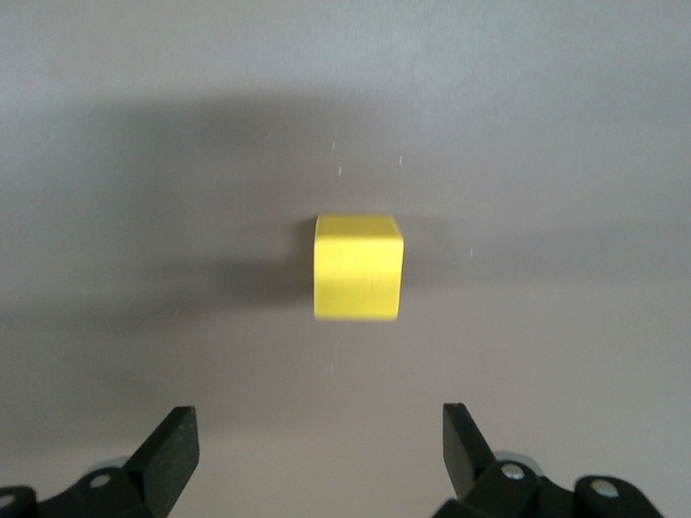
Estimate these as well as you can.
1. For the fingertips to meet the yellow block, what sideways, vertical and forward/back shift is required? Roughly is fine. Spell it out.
Right by one inch, up by two inches, forward by three inches
